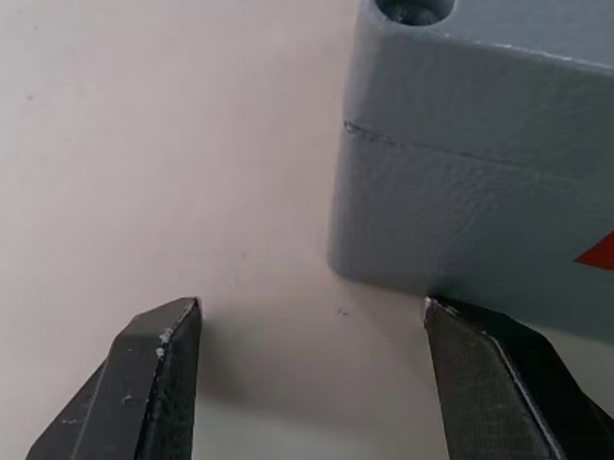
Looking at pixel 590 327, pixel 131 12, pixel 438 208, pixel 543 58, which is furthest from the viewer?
pixel 131 12

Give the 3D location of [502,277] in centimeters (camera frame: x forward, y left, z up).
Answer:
(8.7, -2.7, -0.7)

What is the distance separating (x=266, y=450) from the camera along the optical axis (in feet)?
0.30

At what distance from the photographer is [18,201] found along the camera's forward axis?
4.32 inches

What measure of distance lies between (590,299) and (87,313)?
0.262ft

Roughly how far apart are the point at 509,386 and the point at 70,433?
49mm

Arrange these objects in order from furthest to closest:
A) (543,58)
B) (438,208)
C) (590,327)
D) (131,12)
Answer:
1. (131,12)
2. (590,327)
3. (438,208)
4. (543,58)

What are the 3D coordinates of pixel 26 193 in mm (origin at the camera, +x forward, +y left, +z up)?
(111, 53, 7)

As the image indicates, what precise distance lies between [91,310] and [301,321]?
36mm

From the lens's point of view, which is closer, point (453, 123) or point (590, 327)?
point (453, 123)

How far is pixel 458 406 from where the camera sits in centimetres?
8.3

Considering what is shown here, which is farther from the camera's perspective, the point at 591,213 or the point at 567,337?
the point at 567,337

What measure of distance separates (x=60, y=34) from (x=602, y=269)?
0.375 feet

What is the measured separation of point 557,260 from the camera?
8.1cm

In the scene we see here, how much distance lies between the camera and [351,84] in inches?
2.54

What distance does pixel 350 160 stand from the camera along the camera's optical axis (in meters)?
0.07

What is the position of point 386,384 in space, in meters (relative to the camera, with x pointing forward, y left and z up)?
(0.098, -0.013, -0.025)

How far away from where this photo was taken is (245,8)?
0.13 m

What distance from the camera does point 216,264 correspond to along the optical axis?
0.348 ft

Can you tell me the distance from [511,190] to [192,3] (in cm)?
9.1

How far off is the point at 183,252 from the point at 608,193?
6.8cm

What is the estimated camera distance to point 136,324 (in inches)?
3.17
